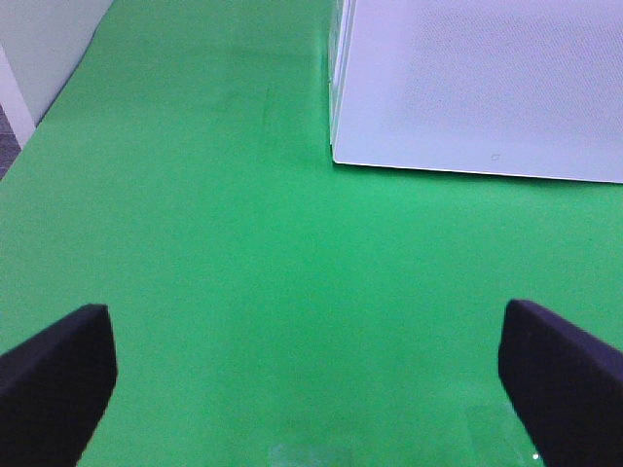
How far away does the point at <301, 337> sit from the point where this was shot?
Close to 404 mm.

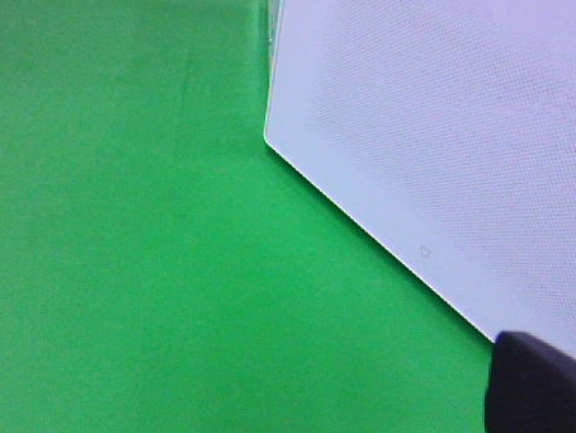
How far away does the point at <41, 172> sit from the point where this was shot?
Close to 508 mm.

